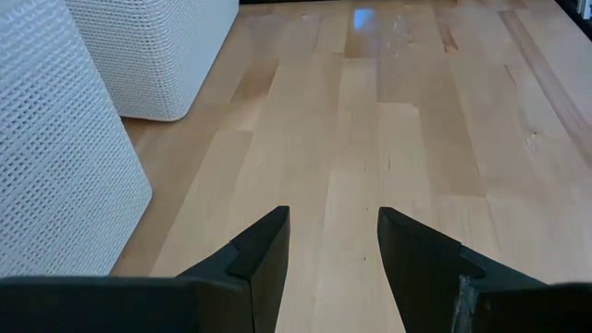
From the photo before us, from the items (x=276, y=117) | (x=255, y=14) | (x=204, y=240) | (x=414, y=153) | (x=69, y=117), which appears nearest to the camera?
(x=69, y=117)

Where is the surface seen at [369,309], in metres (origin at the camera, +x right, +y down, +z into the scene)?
(0.051, 0.100, 0.214)

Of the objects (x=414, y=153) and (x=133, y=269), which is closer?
(x=133, y=269)

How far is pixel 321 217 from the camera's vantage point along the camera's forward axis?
0.266 m

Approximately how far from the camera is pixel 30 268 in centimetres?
17.0

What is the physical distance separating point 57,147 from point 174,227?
12.2 centimetres

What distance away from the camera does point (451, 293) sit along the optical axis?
6.1cm

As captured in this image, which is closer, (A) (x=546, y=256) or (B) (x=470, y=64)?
(A) (x=546, y=256)

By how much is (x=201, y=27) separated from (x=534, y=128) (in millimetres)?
396

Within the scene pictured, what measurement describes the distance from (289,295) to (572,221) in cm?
23.5

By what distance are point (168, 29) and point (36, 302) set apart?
310 millimetres

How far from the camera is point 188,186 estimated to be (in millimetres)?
303

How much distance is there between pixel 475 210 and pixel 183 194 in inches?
10.64

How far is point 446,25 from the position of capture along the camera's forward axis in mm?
461

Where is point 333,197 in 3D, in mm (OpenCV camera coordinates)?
(32, 25, 278)

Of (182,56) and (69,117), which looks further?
(182,56)

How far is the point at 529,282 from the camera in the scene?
5.7cm

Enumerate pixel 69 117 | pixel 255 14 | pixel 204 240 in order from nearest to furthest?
pixel 69 117, pixel 204 240, pixel 255 14

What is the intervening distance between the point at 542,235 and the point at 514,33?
0.337 metres

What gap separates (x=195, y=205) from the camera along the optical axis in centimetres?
28.7

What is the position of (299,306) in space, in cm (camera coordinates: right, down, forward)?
(0.0, 10.1, 22.0)

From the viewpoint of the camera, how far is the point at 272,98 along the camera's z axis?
15.11 inches

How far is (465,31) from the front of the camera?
1.455 ft
